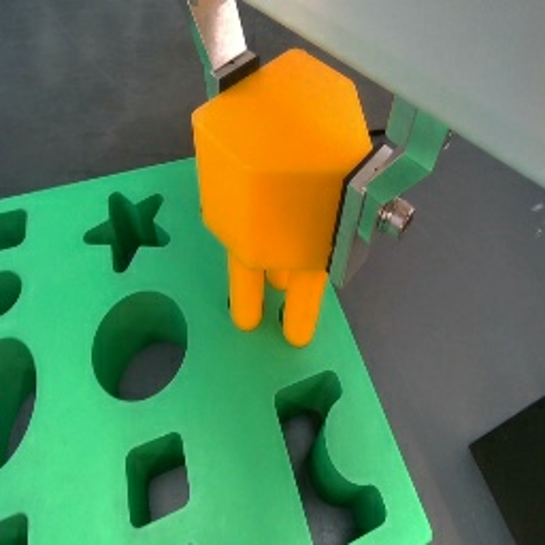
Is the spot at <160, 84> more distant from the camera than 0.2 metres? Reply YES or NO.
YES
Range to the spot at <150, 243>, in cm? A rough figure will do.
approximately 26 centimetres
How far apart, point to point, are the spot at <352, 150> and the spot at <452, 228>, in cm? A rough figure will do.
approximately 25 centimetres
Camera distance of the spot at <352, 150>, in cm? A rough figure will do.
approximately 12 centimetres
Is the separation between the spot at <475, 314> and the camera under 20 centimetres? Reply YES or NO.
NO
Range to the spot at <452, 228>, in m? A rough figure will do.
approximately 0.32 metres
